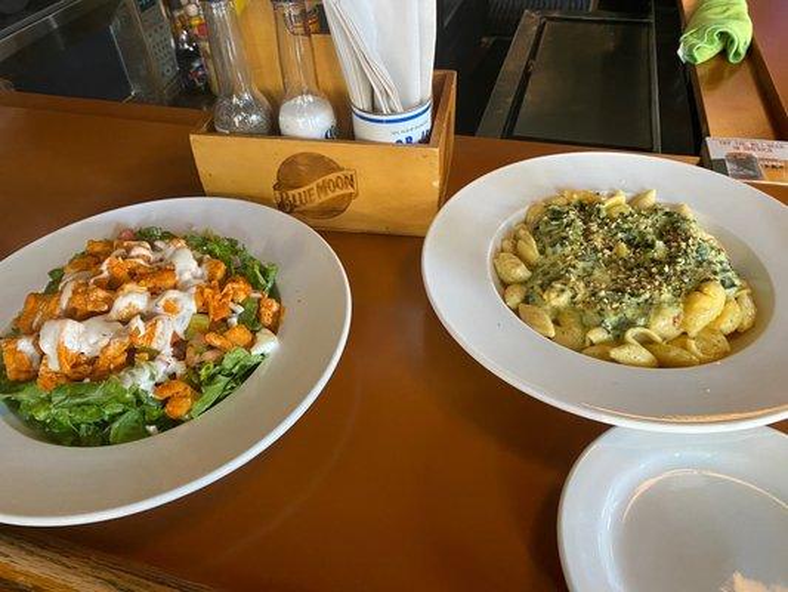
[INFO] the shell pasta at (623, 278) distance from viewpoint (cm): 71.4
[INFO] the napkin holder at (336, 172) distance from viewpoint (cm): 79.6
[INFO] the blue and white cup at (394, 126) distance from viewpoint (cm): 77.2
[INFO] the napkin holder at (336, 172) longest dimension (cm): 22.0
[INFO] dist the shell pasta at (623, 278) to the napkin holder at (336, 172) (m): 0.265
